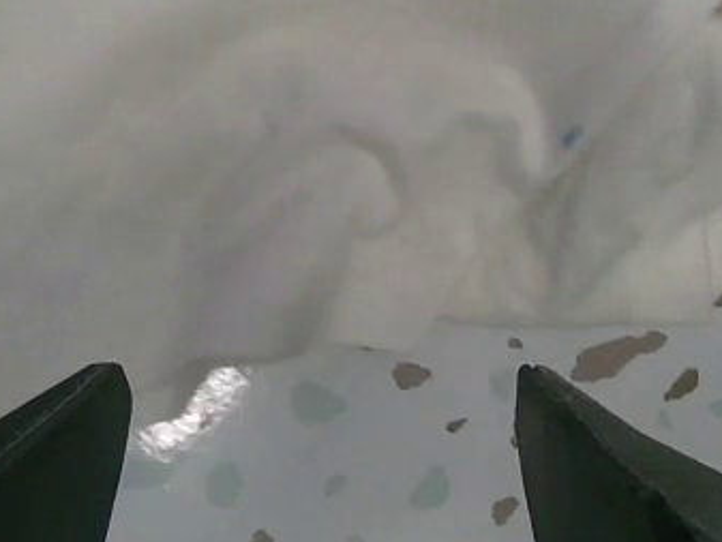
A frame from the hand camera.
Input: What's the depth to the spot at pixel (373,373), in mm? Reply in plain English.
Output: In this image, the depth of the spot at pixel (373,373) is roughly 236 millimetres.
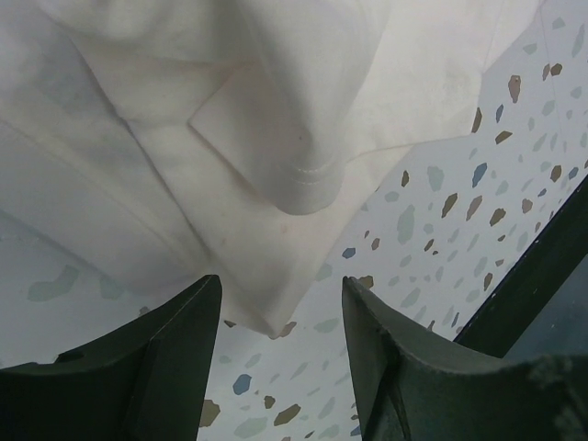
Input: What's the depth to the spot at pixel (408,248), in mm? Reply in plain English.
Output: In this image, the depth of the spot at pixel (408,248) is roughly 246 millimetres.
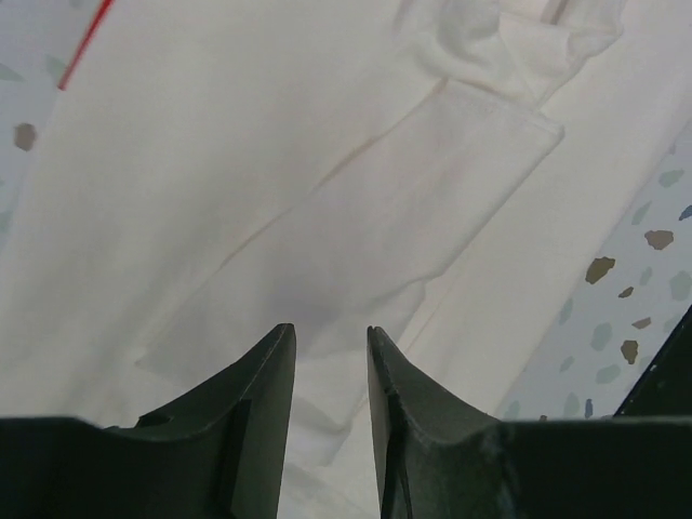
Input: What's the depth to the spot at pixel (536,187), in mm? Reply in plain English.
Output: In this image, the depth of the spot at pixel (536,187) is roughly 214 millimetres.
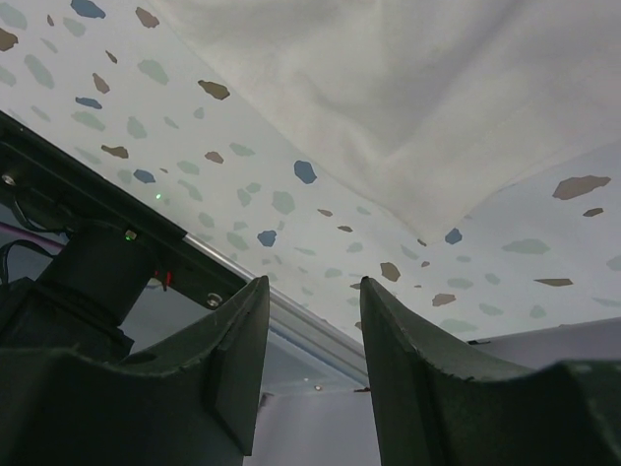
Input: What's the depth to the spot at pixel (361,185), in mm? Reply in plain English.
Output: In this image, the depth of the spot at pixel (361,185) is roughly 202 millimetres.
